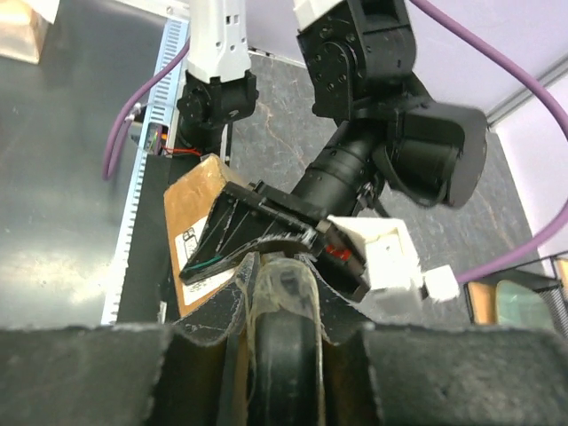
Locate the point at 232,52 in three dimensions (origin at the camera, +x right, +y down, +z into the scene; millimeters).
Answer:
(-56, -182, 390)

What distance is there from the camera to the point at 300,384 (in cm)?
6.4

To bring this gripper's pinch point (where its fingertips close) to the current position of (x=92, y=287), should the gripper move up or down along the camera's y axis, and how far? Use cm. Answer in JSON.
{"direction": "down", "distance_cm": 6.5}

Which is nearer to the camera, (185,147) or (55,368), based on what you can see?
(55,368)

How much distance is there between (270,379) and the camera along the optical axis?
6.3cm

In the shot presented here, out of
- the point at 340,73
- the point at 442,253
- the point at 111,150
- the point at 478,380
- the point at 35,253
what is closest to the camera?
the point at 478,380

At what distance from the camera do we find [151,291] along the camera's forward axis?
427mm

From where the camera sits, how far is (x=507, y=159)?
2.895 ft

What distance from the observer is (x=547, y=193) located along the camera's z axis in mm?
792

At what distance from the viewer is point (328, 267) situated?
273mm

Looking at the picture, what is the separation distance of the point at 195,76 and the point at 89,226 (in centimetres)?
22.8

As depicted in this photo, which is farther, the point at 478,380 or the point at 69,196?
the point at 69,196

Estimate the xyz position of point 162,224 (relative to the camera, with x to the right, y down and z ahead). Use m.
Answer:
(-0.161, 0.014, 0.467)

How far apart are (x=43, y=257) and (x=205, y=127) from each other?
246 mm

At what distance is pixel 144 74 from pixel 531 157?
883 millimetres

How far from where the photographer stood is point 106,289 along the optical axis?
410 millimetres

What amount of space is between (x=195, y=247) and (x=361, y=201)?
0.143 m

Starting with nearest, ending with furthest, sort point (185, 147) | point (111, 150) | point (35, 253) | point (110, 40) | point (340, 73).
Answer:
point (340, 73) → point (35, 253) → point (111, 150) → point (185, 147) → point (110, 40)

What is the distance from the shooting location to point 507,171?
0.856 meters

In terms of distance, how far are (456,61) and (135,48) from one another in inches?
27.18

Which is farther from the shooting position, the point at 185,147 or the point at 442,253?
the point at 442,253

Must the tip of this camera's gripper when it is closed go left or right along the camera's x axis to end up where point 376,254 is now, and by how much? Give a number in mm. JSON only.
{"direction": "right", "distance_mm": 61}

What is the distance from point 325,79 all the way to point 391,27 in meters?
0.061

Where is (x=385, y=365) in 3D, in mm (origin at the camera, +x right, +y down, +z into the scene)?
(11, 16, 36)

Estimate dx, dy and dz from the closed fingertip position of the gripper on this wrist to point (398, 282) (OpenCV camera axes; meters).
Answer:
(0.070, 0.020, 0.054)

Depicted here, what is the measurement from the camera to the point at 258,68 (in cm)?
67.1

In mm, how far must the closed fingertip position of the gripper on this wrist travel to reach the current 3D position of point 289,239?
77
